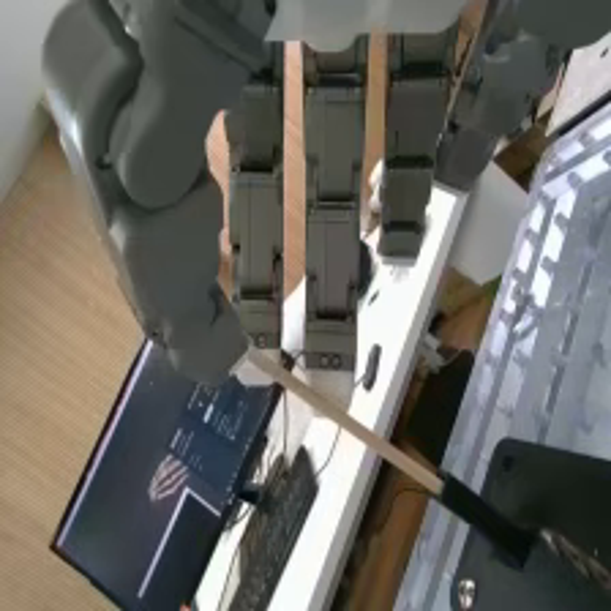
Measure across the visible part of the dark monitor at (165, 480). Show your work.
Real span ≈ 32.4 cm
Edges: (97, 449), (231, 511)
Span in the image = √((231 − 97)² + (511 − 449)²) = 148 px
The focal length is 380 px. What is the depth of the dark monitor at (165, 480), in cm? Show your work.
Depth = focal length × real span / span in the image = 380 × 32.4 / 148 = 83.2 cm
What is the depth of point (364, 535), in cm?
195.7
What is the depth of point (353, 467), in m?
0.543
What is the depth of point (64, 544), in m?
0.824
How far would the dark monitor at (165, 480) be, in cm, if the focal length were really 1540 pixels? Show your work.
Depth = focal length × real span / span in the image = 1540 × 32.4 / 148 = 337.1 cm
